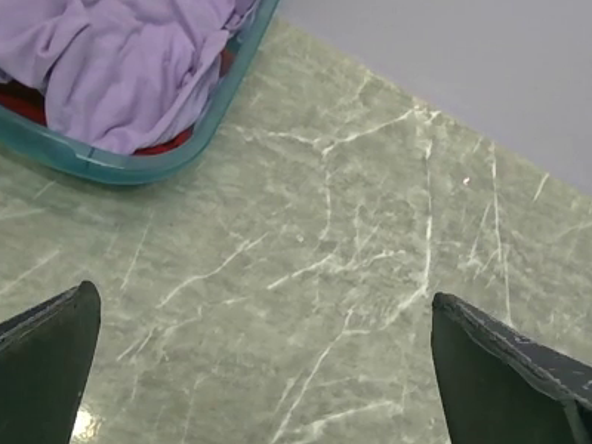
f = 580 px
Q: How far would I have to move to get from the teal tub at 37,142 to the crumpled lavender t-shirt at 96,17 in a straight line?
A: About 11.4 cm, straight-line.
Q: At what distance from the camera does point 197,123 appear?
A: The camera is 52.1 cm from point 197,123.
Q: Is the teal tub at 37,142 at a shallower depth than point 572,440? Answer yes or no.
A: No
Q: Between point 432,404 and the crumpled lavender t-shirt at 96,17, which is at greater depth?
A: Point 432,404 is deeper.
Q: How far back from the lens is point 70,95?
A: It's 45.2 cm away.
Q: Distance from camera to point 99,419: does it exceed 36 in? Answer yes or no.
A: No
